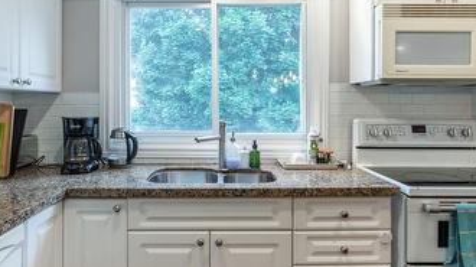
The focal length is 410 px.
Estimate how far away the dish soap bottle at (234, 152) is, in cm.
237.1
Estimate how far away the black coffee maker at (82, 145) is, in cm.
222.1
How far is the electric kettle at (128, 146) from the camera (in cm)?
237.9
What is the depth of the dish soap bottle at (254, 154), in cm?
235.0
